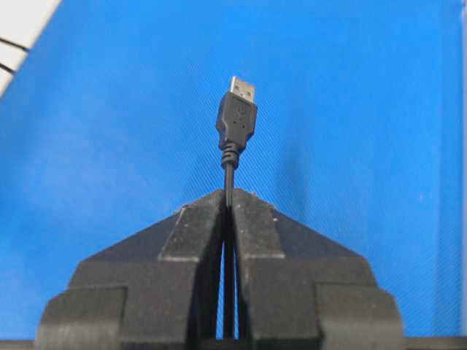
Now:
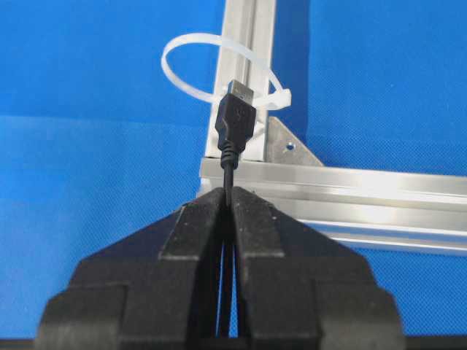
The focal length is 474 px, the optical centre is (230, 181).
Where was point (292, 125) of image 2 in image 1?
out of view
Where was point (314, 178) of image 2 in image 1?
out of view
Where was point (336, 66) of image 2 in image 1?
out of view
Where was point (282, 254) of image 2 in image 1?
on the gripper
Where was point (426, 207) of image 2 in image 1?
out of view
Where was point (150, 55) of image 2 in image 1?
out of view
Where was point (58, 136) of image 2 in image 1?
out of view
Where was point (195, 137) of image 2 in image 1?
out of view
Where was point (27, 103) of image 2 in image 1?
out of view
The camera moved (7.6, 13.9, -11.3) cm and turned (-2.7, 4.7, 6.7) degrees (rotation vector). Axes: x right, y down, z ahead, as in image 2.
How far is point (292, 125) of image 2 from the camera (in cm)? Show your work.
Match in image 1: out of view, so can't triangulate
Depth ≈ 26.6 cm
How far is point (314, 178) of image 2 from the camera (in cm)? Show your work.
Match in image 1: out of view, so can't triangulate
Depth ≈ 22.1 cm
